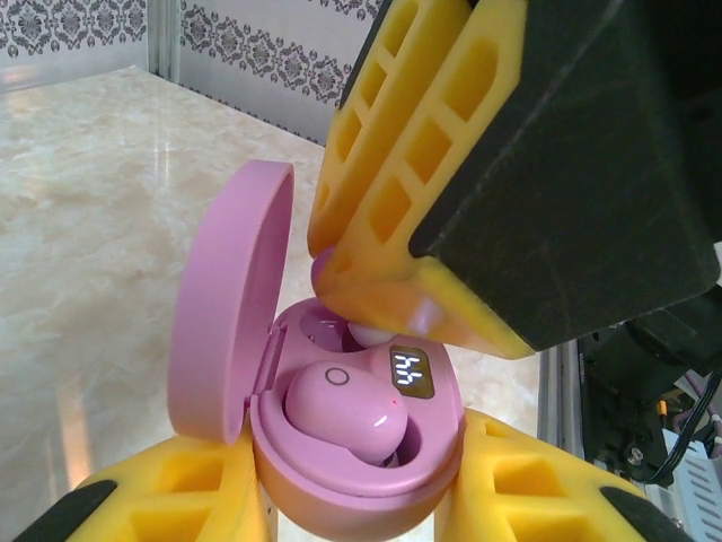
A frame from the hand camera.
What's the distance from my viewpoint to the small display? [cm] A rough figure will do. 9 cm
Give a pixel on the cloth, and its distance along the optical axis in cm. not in frame
